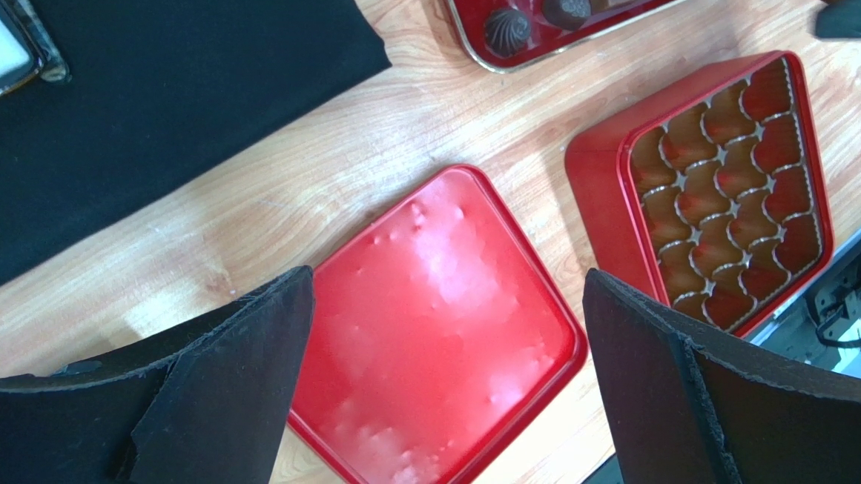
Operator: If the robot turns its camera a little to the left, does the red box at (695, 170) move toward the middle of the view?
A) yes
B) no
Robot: B)
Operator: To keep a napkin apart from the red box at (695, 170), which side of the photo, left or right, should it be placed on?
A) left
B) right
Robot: A)
